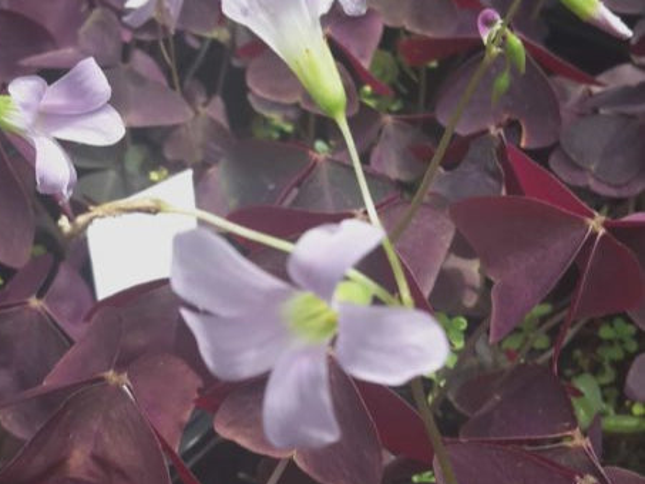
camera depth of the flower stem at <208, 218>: 197mm
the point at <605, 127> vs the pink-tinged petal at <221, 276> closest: the pink-tinged petal at <221, 276>
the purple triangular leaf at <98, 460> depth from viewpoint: 234mm
